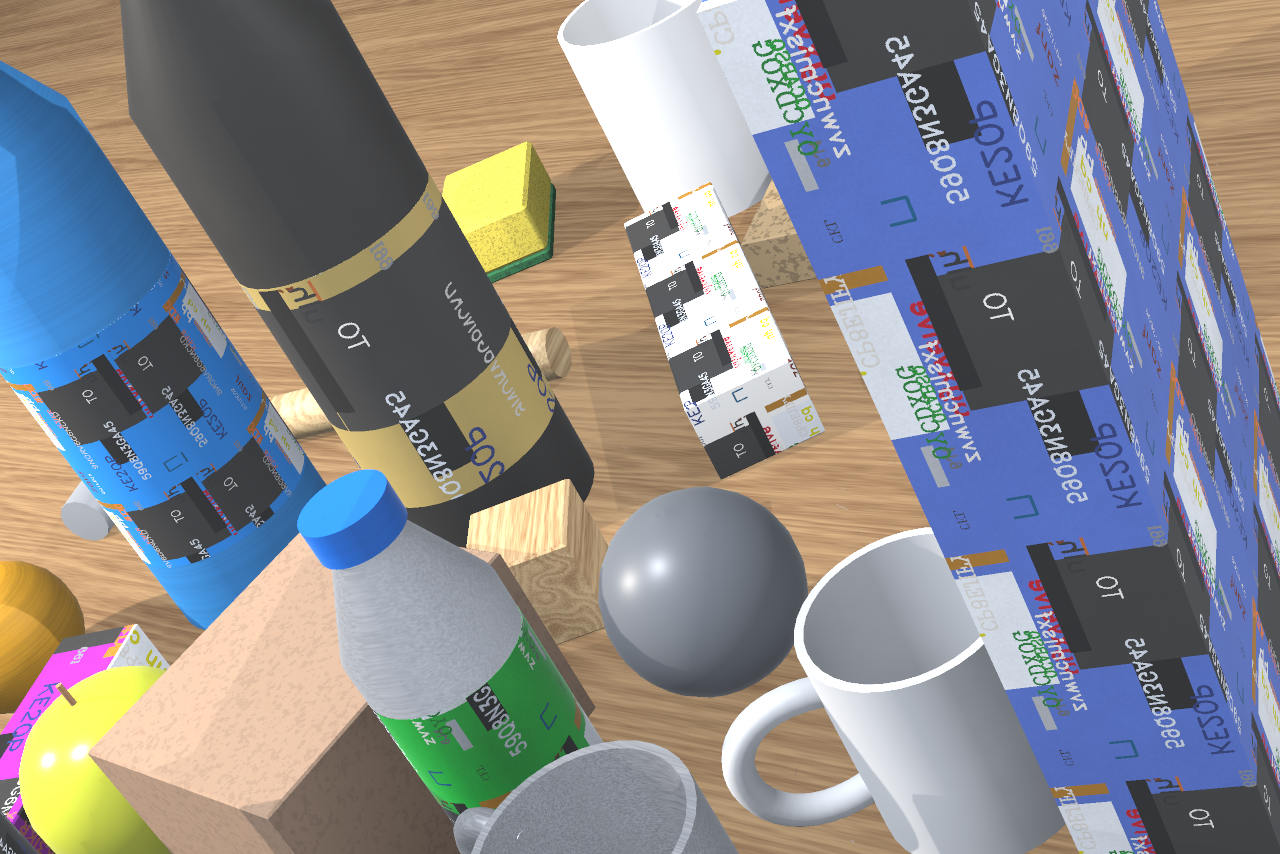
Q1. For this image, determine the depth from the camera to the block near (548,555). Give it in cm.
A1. About 69.2 cm.

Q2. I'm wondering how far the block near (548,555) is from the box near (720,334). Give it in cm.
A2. Somewhere around 13.8 cm.

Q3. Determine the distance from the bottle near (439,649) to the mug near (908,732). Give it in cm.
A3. 13.9 cm or so.

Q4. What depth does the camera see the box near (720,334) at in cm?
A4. The depth is 77.4 cm.

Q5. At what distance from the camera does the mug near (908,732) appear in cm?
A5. The depth is 51.3 cm.

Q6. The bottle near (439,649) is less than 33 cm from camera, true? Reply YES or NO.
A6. NO

